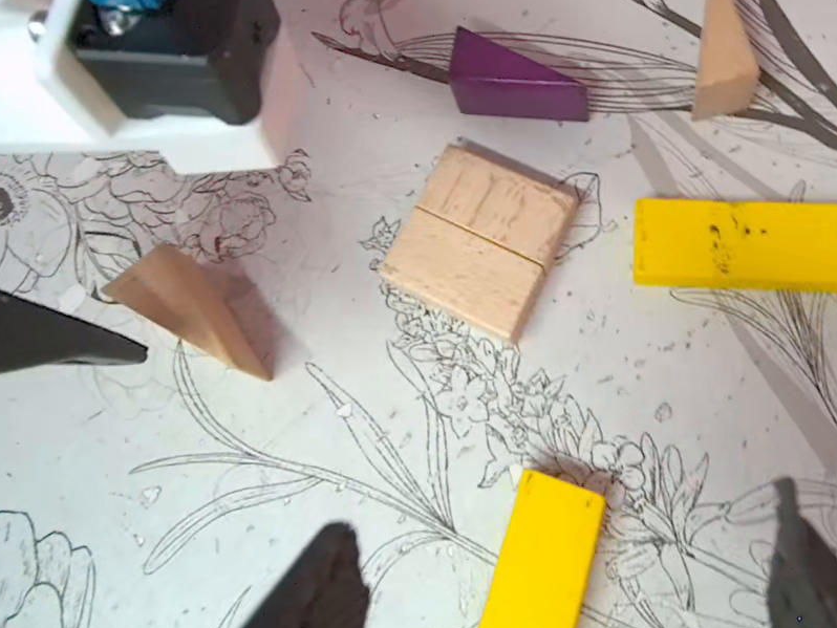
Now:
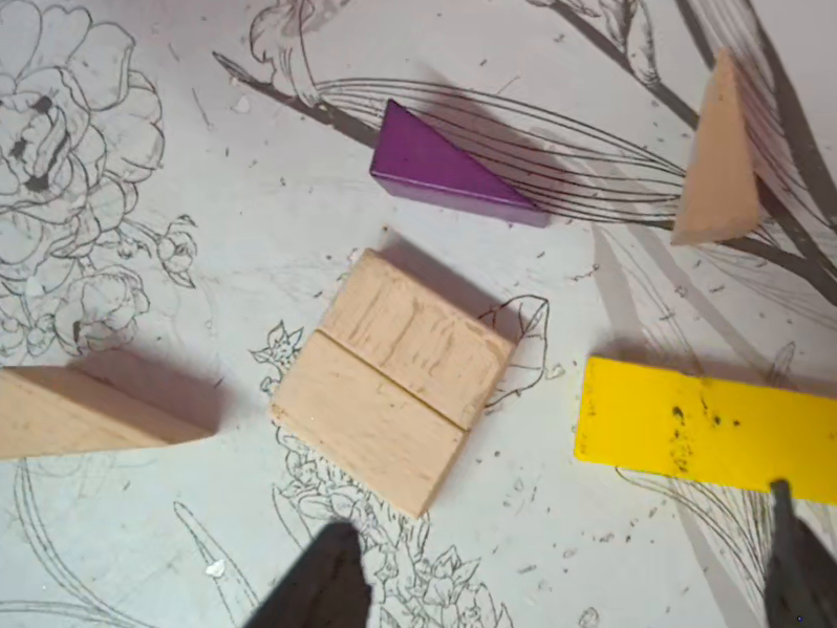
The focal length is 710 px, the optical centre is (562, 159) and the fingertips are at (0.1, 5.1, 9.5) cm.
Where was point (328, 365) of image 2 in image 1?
[426, 230]
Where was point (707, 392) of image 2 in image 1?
[736, 211]
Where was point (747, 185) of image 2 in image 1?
[747, 67]
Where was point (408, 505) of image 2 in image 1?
[502, 332]
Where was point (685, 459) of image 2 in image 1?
[726, 263]
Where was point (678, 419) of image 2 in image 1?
[715, 234]
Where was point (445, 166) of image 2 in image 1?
[511, 66]
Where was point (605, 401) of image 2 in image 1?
[653, 227]
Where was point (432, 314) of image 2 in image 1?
[506, 182]
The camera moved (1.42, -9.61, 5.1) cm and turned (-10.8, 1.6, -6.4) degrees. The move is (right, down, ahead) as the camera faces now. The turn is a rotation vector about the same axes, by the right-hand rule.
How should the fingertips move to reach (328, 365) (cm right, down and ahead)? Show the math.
In image 1: (426, 230)
Lens distortion: small
Without the rotation = (426, 230) rotated by (10.8, -1.6, 6.4) degrees = (406, 79)
Parallax in y = 79 - 365 = -286 px
Pixels from centre = 79 - 159 = -80 px
Depth = (focal length * move down - pixels from centre * move ahead) / parallax = (710 * (-9.61) - (-80) * 5.1) / (-286) = (-6823.1 - (-408)) / (-286) = -6415.1 / (-286) = 22.4 cm
Right of the camera ~ -7.4 cm
Down from the camera ~ 6.1 cm
From the fingertips = (right, down, depth) - fingertips = (-7.4, 6.1, 22.4) - (0.1, 5.1, 9.5) = (-7.5, 1.0, 12.9) cm
Would the fingertips close on that exact spot? no
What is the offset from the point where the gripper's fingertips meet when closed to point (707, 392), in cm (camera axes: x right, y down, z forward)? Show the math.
In image 1: (736, 211)
Lens distortion: small
Without the rotation = (736, 211) rotated by (10.8, -1.6, 6.4) degrees = (716, 95)
Parallax in y = 95 - 392 = -297 px
Pixels from centre = 95 - 159 = -64 px
Depth = (focal length * move down - pixels from centre * move ahead) / parallax = (710 * (-9.61) - (-64) * 5.1) / (-297) = (-6823.1 - (-326.4)) / (-297) = -6496.7 / (-297) = 21.9 cm
Right of the camera ~ 4.5 cm
Down from the camera ~ 6.7 cm
From the fingertips = (right, down, depth) - fingertips = (4.5, 6.7, 21.9) - (0.1, 5.1, 9.5) = (4.4, 1.6, 12.4) cm
Would the fingertips close on that exact spot? no
